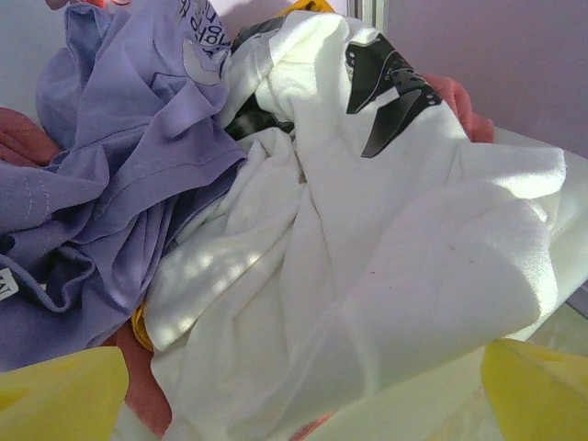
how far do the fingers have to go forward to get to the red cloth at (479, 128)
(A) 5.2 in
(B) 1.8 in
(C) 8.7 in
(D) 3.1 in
(A)
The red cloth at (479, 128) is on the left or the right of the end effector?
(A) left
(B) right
(B)
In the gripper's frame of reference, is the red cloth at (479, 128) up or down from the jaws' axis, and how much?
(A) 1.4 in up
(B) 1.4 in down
(A)
